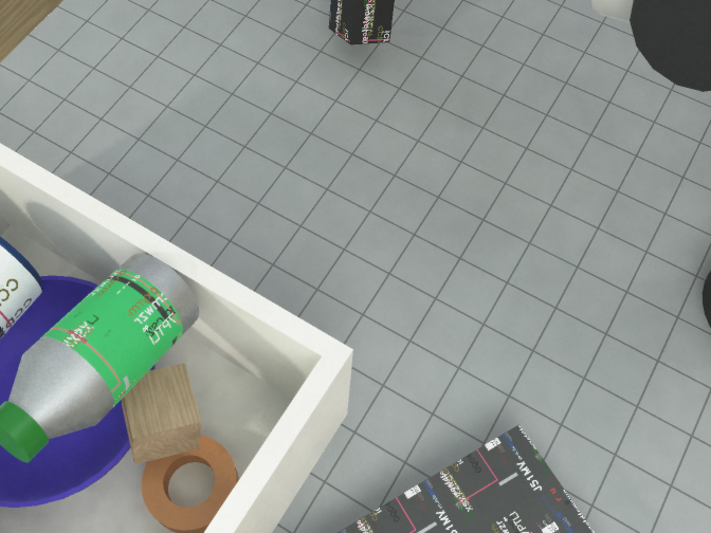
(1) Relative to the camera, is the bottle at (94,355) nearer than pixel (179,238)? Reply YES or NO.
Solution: YES.
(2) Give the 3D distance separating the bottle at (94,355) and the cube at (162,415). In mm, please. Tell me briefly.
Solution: My estimate is 61 millimeters.
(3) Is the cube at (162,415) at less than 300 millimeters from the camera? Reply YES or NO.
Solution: NO.
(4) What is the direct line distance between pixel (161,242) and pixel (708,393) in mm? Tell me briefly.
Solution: Roughly 375 millimeters.
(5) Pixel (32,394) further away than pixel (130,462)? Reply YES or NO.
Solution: NO.
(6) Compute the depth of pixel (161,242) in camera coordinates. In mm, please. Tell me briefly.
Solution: The depth is 461 millimeters.
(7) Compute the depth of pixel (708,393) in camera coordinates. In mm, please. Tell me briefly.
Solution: The camera is 559 millimeters from pixel (708,393).
